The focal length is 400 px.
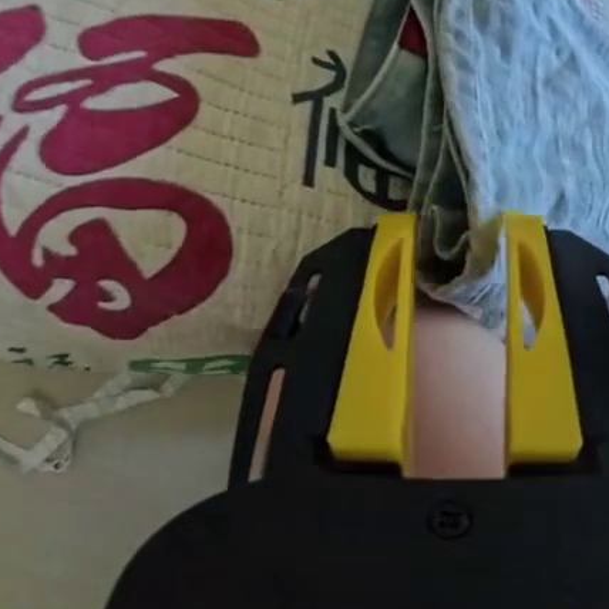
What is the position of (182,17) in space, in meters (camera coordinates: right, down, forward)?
(-0.082, -0.149, 0.190)

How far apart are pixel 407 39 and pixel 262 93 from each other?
8.8cm

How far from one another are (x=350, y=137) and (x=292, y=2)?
109 mm

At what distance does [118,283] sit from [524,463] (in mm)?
195

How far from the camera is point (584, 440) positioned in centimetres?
5.7

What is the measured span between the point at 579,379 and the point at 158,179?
0.193m

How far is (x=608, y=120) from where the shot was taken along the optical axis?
0.728 feet

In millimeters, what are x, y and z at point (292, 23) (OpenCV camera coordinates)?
(-20, -173, 219)

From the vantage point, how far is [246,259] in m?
0.218

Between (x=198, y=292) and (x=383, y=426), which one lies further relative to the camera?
(x=198, y=292)

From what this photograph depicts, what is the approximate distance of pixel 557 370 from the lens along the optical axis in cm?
6.7

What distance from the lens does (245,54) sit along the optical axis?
0.207 m

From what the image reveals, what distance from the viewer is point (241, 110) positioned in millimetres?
206

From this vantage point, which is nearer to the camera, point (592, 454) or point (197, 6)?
point (592, 454)

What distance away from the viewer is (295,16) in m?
0.219

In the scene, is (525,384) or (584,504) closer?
(584,504)

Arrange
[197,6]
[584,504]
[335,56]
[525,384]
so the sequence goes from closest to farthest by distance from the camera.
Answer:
[584,504] → [525,384] → [197,6] → [335,56]

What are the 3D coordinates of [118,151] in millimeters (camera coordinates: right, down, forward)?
(-93, -65, 181)

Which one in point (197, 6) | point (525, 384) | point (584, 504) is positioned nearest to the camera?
point (584, 504)

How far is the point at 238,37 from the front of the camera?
20.6 centimetres

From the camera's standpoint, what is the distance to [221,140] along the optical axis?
20.3cm

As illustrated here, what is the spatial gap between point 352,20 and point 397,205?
5.45 inches

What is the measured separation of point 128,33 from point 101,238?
103 mm
